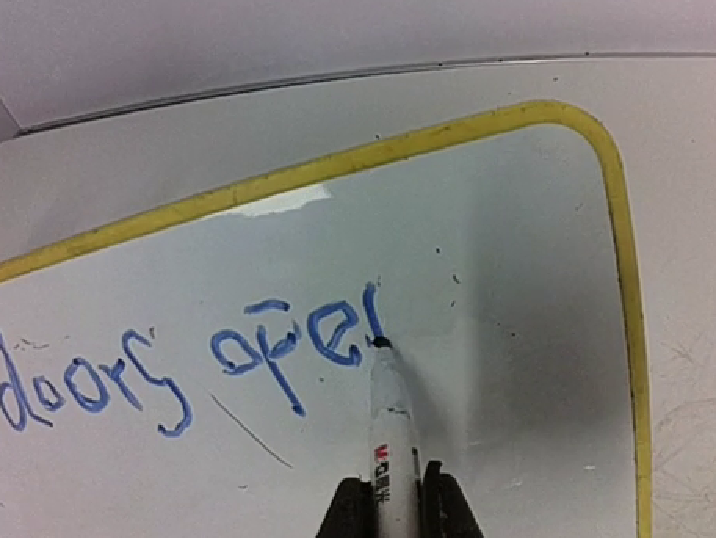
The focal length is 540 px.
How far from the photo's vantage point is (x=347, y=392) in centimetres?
15.1

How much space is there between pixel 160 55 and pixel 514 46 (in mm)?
427

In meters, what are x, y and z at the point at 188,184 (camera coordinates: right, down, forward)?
(-0.161, -0.079, 0.493)

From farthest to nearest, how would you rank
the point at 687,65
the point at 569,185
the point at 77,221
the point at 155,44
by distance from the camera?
the point at 155,44
the point at 77,221
the point at 687,65
the point at 569,185

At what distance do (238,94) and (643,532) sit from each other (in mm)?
561

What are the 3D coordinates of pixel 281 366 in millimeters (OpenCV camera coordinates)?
(-22, 27, 150)

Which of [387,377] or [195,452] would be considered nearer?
[387,377]

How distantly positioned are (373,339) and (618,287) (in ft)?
0.223

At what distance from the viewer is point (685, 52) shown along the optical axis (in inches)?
17.76

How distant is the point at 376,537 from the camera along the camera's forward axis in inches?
2.98

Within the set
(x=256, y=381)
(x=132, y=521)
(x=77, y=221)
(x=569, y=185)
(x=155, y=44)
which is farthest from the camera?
(x=155, y=44)

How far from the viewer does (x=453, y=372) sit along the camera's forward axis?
14.6 centimetres

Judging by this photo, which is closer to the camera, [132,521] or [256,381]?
[256,381]

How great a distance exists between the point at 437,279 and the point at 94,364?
0.357 ft

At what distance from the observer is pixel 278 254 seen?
13.9 centimetres

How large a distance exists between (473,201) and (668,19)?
18.42 inches

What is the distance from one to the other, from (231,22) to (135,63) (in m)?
0.165

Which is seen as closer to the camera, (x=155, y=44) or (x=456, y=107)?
(x=456, y=107)

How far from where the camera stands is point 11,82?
0.700 m

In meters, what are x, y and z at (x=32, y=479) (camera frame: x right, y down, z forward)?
(-0.129, 0.084, 0.179)

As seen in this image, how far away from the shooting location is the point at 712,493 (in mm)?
218

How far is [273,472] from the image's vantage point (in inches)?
6.41

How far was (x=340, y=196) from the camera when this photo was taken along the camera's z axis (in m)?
0.133
